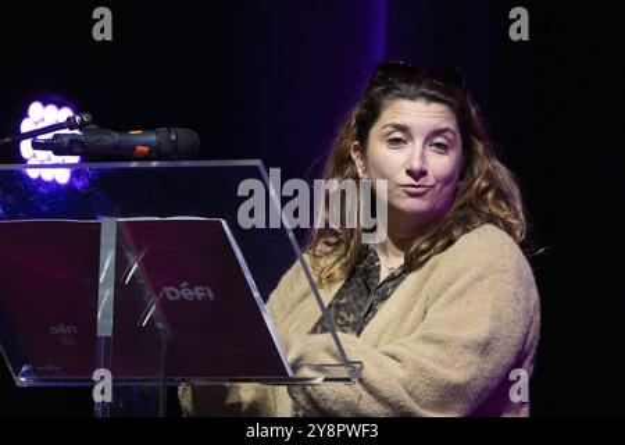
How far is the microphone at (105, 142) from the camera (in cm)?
410.9
